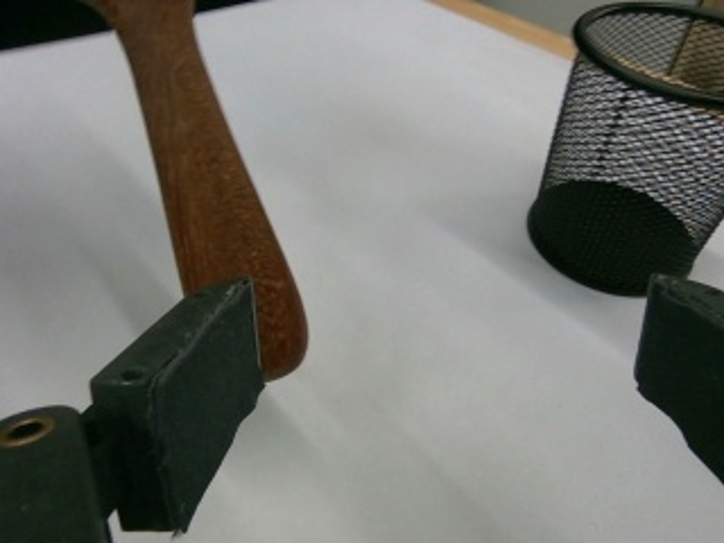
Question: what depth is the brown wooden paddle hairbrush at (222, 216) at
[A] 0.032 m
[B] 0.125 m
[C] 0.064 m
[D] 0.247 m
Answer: B

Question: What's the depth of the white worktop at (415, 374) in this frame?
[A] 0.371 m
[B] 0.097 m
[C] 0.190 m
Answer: C

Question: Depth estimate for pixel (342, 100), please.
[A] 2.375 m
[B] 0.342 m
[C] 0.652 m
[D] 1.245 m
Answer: B

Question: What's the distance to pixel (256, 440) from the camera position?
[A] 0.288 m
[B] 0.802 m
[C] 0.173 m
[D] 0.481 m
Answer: C

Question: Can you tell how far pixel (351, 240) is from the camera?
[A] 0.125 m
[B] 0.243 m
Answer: B

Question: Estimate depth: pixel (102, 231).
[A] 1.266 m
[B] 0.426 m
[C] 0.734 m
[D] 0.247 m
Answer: D

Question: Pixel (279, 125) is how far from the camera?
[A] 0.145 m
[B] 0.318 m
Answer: B

